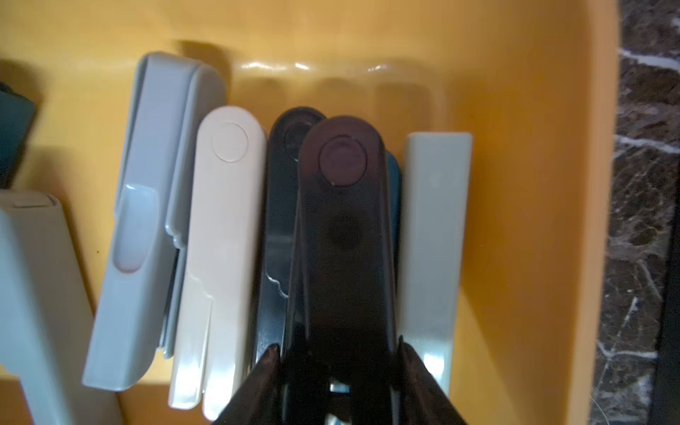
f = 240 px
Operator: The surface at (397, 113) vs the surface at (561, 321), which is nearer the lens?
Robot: the surface at (561, 321)
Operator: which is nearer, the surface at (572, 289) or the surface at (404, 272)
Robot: the surface at (572, 289)
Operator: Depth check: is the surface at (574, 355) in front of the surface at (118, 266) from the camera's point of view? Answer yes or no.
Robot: yes
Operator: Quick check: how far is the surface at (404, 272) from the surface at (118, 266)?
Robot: 12.4 centimeters
